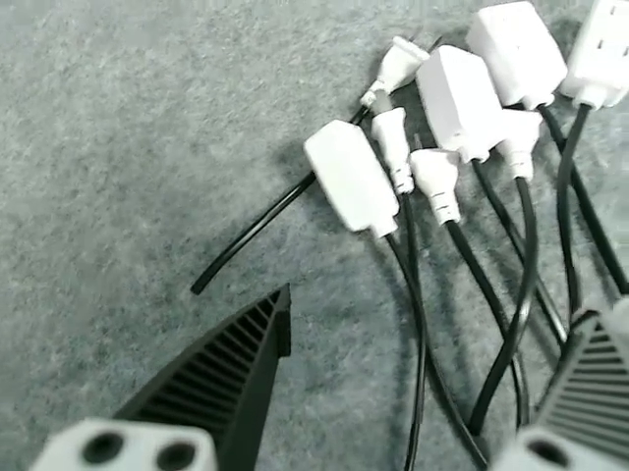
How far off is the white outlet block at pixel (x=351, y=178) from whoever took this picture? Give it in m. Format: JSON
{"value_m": 0.203}
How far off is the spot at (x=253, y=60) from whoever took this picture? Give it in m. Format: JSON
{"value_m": 0.260}
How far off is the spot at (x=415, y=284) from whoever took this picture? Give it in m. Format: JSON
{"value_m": 0.205}
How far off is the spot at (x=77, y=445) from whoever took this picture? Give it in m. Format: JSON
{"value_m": 0.070}
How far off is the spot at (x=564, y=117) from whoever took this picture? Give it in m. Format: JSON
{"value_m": 0.222}
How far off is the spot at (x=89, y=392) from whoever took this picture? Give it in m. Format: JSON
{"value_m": 0.215}
